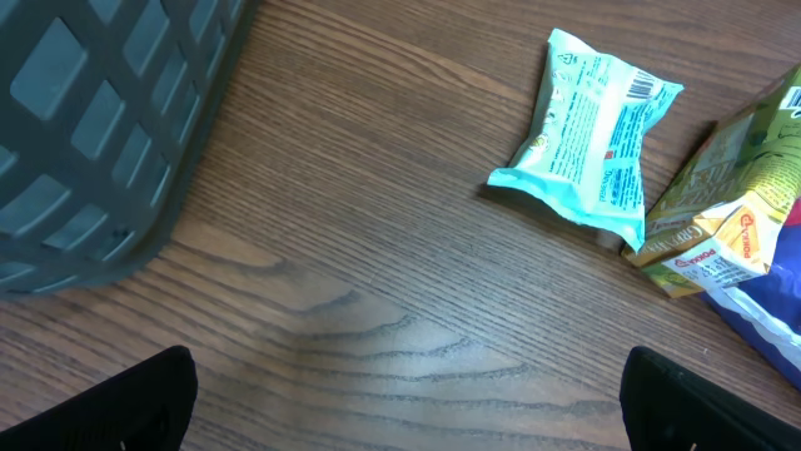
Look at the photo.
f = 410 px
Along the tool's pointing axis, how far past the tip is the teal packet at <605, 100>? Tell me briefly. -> 17.2 cm or so.
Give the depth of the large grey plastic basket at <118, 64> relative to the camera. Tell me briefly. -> 12.2 cm.
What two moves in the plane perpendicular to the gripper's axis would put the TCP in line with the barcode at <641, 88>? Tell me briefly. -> Go 14.2 cm to the right and 4.1 cm up.
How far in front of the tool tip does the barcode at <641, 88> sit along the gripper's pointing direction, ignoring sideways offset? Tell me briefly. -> Close to 18.0 cm.
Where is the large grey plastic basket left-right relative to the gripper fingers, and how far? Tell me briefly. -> It comes to 8.5 cm to the left.
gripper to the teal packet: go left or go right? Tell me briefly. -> Right, I think.
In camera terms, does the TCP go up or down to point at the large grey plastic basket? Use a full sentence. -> Head up to aim at the large grey plastic basket.
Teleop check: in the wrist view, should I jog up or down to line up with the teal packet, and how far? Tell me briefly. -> 3.5 cm up relative to the gripper axis.
